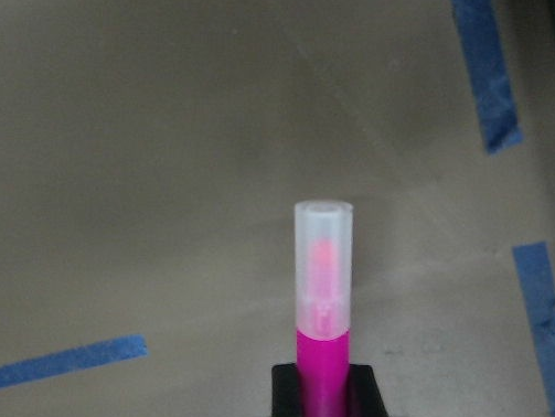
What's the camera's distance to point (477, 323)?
169 mm

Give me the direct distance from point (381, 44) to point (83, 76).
92 mm

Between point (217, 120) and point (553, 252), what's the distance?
111 mm

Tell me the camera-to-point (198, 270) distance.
179 mm

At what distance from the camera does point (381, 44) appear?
145 mm

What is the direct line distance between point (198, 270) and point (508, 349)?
108 mm

